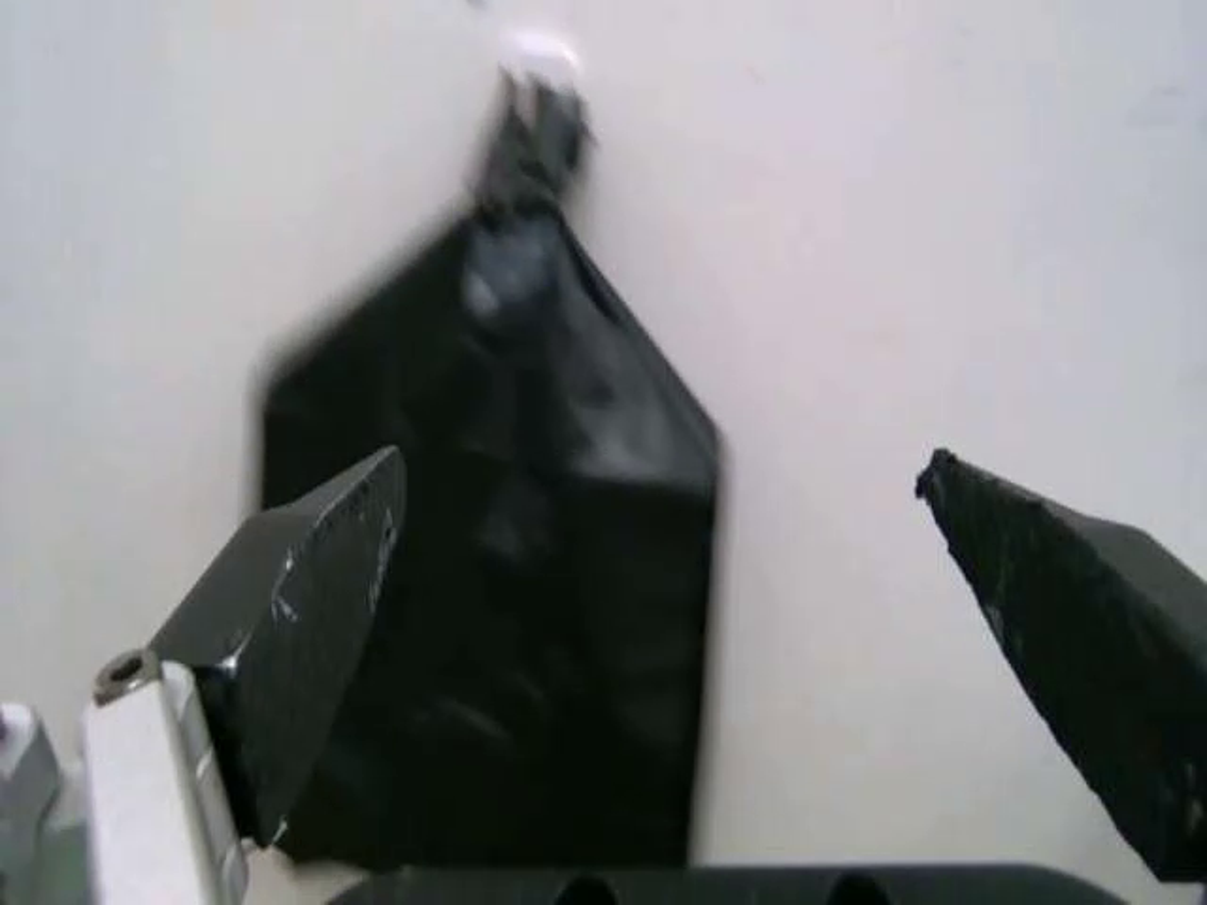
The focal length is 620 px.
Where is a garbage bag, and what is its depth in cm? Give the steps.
Pixel: (517, 724)
Endpoints: (262, 479), (717, 472)
Apparent size = √((717 − 262)² + (479 − 472)²) = 455 px
Actual size ≈ 29.7 cm
Depth = focal length × actual size ÷ apparent size = 620 × 29.7 ÷ 455 = 40.5 cm
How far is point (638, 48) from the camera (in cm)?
41.0
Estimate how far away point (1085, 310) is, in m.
0.399
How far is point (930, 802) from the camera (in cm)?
44.3
